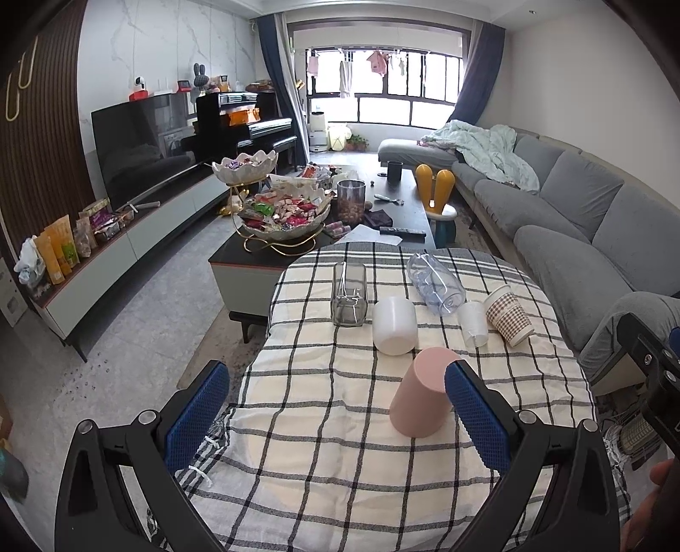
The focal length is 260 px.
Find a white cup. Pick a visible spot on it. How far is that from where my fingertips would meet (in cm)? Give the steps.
Where the fingertips would meet: at (336, 356), depth ≈ 13.1 cm
White cup: at (395, 325), depth ≈ 35.0 cm
Forward = object depth - fingertip depth = 35.0 - 13.1 = 21.9 cm
Right of the fingertips ≈ 8.0 cm
Down from the fingertips ≈ 1.5 cm
Total distance = √(forward² + right² + down²) = √(21.9² + 8.0² + 1.5²) = 23.4 cm
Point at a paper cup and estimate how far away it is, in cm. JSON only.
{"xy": [504, 309], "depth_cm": 36.8}
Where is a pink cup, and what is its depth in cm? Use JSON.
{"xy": [421, 407], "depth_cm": 23.7}
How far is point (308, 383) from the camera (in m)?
0.338
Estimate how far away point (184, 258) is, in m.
1.517
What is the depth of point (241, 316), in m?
0.880
